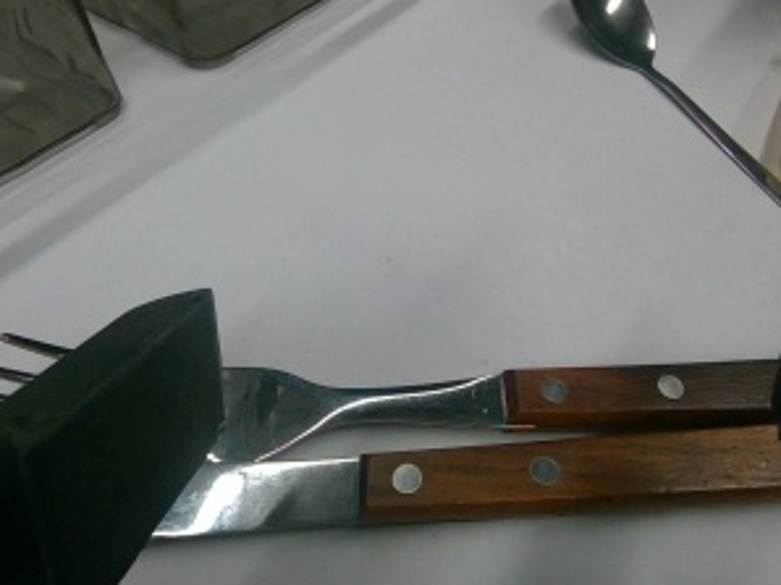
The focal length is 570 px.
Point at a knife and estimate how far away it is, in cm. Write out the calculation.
Pixel: (585, 473)
Edge pixels: (487, 446), (491, 517)
Size in the image = √((491 − 487)² + (517 − 446)²) = 71 px
Actual size ≈ 1.3 cm
Depth = focal length × actual size / size in the image = 570 × 1.3 / 71 = 10.4 cm
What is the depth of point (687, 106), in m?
0.209
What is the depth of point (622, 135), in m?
0.197
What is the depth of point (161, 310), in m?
0.074
